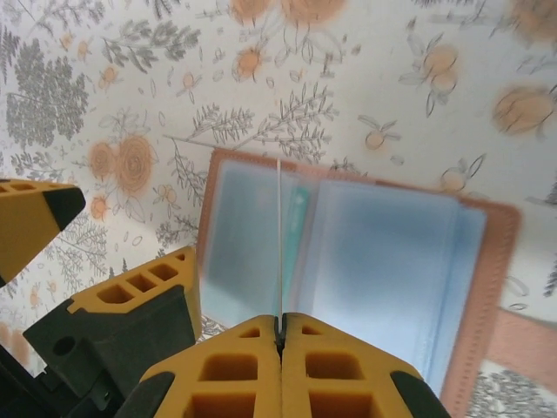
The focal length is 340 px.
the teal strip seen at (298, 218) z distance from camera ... 7.0 inches
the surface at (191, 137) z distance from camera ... 8.8 inches
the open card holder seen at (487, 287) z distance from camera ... 5.5 inches
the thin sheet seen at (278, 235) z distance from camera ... 7.2 inches
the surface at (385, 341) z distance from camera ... 6.1 inches
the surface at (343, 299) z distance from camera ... 6.4 inches
